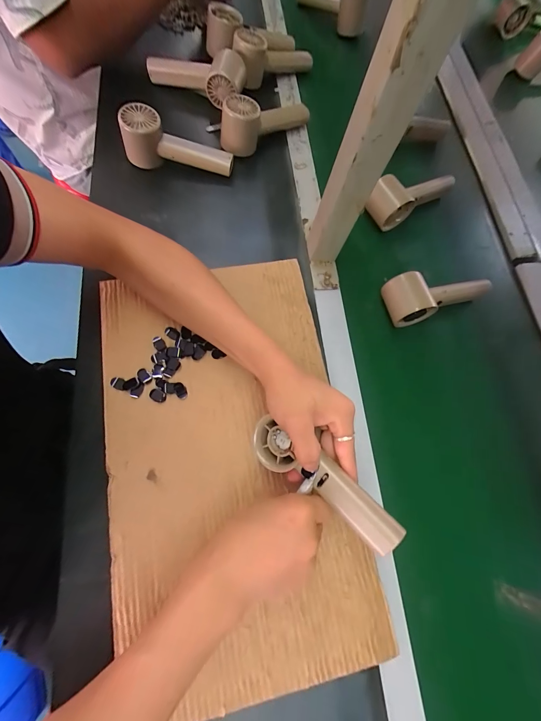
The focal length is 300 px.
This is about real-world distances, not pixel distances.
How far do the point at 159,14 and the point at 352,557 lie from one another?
938 millimetres

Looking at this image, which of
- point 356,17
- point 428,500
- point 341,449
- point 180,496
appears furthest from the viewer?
point 356,17

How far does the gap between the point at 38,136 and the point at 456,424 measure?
96.9 centimetres

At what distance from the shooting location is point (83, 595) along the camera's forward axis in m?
0.31

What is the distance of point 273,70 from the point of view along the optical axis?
574mm

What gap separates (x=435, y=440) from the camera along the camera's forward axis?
50.4 cm

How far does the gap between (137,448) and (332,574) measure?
0.829 ft

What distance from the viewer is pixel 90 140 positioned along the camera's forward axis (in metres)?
0.63

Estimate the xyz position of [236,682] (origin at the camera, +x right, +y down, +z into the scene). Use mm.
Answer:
(-33, 307, 290)

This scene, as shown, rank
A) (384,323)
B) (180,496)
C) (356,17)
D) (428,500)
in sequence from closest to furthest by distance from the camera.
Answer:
(180,496), (384,323), (428,500), (356,17)

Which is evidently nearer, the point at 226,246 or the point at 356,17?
the point at 226,246

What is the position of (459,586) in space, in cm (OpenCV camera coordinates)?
(29.0, 34.6, 46.7)

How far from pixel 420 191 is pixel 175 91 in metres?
0.44

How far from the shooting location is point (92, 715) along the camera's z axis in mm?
204

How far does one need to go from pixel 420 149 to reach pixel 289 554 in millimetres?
658

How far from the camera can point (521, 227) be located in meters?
0.51

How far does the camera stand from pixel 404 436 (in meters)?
0.52

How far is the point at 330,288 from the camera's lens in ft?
1.43

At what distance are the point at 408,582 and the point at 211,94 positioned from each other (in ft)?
2.85

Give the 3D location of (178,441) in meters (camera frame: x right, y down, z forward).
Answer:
(-0.106, 0.094, 0.353)

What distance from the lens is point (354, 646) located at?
305 millimetres

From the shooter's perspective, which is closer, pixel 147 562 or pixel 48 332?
pixel 147 562

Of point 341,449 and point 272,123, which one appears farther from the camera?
point 272,123
